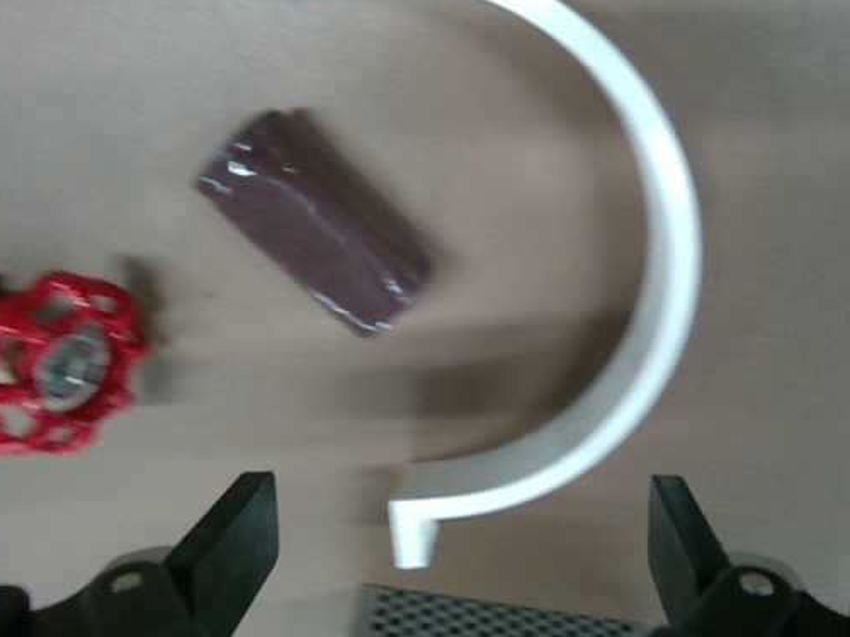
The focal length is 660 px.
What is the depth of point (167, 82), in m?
0.182
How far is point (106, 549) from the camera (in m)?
0.236
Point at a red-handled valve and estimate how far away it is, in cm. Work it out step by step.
Pixel: (53, 349)
Endpoints: (31, 450), (75, 275)
Apparent size = sqrt((75 - 31)^2 + (450 - 275)^2) = 180 px
Physical size ≈ 4.7 cm
Depth = focal length * physical size / apparent size = 660 * 4.7 / 180 = 17.2 cm
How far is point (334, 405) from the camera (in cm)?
21.6
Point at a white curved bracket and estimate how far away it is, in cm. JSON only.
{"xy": [500, 478], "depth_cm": 20.3}
